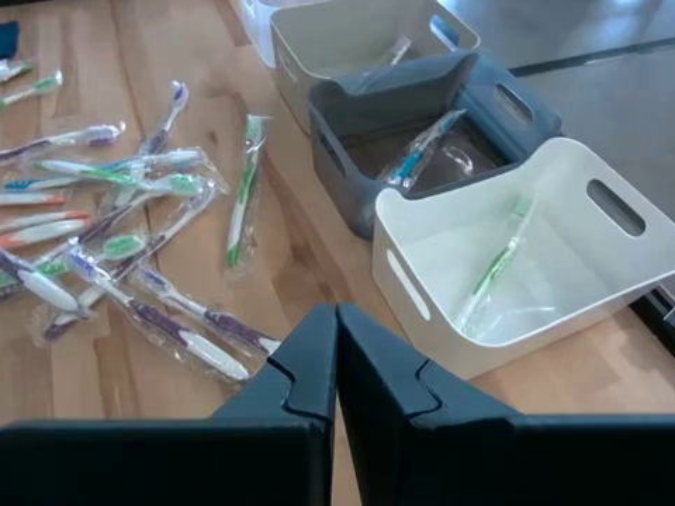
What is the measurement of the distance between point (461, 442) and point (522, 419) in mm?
11

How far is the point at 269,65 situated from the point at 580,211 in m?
0.385

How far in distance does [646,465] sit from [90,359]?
0.358 m

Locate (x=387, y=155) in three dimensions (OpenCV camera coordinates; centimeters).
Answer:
(5.1, -10.2, 48.2)

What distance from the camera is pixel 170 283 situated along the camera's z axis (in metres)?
0.365

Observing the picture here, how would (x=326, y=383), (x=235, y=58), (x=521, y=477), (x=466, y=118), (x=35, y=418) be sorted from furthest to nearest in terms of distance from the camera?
1. (x=235, y=58)
2. (x=466, y=118)
3. (x=35, y=418)
4. (x=326, y=383)
5. (x=521, y=477)

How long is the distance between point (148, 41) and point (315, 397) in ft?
2.105

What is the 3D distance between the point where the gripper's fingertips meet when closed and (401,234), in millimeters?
285

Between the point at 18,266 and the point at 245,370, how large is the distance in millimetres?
201

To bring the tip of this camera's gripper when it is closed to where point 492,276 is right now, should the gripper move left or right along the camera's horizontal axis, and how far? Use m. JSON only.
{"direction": "right", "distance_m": 0.126}

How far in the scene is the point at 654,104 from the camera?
6.609ft

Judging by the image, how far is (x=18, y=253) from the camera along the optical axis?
14.32 inches

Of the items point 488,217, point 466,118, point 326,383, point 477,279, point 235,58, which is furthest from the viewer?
point 235,58

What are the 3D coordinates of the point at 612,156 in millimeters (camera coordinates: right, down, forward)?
(1029, -363, 1791)

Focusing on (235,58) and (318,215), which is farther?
(235,58)

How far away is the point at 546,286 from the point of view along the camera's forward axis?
1.299 ft

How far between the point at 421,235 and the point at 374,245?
0.068 m

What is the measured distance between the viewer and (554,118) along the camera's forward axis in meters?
0.412

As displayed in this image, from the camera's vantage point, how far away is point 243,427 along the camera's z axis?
0.034m

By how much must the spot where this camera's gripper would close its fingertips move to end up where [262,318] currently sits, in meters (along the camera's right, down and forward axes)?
(-0.061, 0.034, 0.246)

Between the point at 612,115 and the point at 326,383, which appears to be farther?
the point at 612,115

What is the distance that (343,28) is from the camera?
0.531 m

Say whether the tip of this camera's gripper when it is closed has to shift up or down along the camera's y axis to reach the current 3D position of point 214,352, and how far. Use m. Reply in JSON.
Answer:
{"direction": "down", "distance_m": 0.054}

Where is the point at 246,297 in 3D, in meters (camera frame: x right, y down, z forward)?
(-0.074, 0.036, 0.366)

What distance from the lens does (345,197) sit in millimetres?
402

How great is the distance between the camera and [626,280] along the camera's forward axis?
0.380 m
